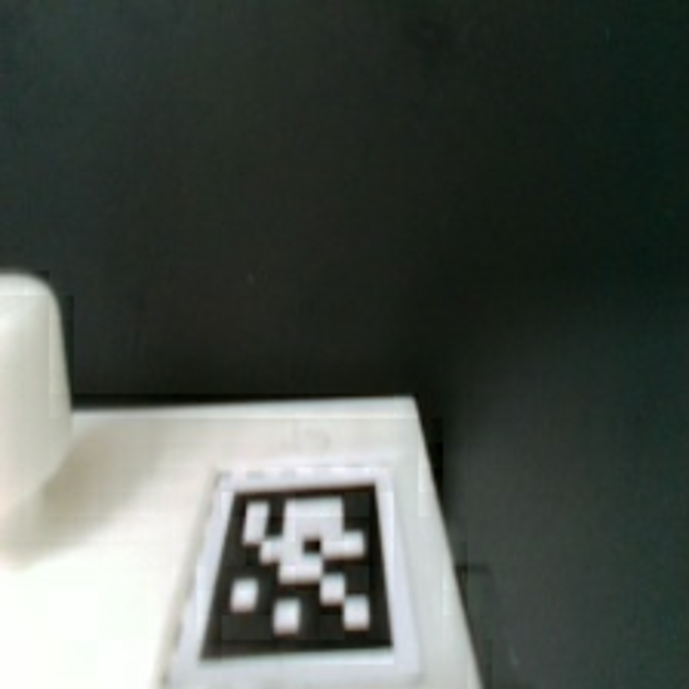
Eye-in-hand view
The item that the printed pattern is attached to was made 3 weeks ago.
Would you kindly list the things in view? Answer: A flat white piece, a black-and-white square marker, a rounded white object and a dark surface.
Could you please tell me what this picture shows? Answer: A flat white piece with a black-and-white square marker on it sits against a dark background, with a rounded white object at the left edge.
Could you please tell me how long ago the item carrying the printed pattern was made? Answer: 3 weeks ago
How far is the black table located at [370, 186] from where the picture was taken? Answer: 0.083 meters
camera to the surface at [632, 173] distance pls Answer: 0.084 meters
Along the viewing direction, how far away is the surface at [558, 318]? Answer: 0.088 meters
How far is the surface at [106, 355] from where the picture was taken? Answer: 0.086 meters
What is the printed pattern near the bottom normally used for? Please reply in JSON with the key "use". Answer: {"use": "helping a camera identify an object and work out its position and orientation"}
